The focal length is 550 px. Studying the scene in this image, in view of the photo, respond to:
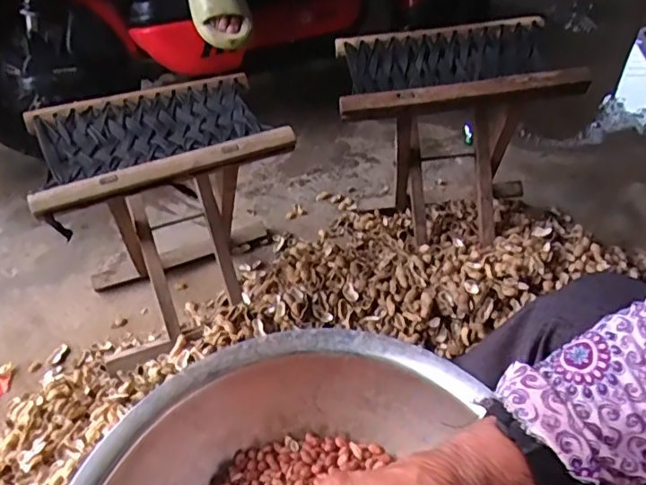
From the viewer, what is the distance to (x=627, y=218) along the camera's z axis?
98.8cm

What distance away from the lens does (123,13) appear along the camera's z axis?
1.115 metres

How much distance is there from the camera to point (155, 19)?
108.5 cm

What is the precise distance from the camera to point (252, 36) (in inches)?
50.89

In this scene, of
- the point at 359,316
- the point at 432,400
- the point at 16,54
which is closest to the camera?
the point at 432,400

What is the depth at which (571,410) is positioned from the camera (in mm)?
317

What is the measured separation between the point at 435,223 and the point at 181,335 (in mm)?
464

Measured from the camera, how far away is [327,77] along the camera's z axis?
109.1 cm

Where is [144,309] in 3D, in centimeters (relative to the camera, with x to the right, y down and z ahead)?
(-30.1, 11.3, 92.7)

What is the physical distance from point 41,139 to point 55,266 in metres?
0.360

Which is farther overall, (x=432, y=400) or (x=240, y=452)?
(x=240, y=452)

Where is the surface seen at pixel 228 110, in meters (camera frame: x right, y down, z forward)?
(-0.131, -0.183, 0.760)

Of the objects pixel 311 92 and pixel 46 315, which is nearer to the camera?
pixel 46 315

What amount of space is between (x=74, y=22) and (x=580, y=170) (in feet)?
3.370

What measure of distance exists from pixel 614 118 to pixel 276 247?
2.370 feet

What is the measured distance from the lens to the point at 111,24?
1.084 metres

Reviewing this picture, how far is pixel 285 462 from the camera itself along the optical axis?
2.098 feet

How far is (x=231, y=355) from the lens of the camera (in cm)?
61.4

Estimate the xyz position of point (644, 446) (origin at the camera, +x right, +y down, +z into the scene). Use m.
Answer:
(0.188, 0.119, 0.321)

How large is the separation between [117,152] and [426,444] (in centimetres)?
51.2

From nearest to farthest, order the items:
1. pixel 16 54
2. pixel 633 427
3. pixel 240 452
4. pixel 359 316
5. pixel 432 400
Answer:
pixel 633 427 → pixel 432 400 → pixel 240 452 → pixel 359 316 → pixel 16 54

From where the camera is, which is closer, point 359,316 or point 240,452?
point 240,452

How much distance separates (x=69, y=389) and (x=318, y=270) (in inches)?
15.34
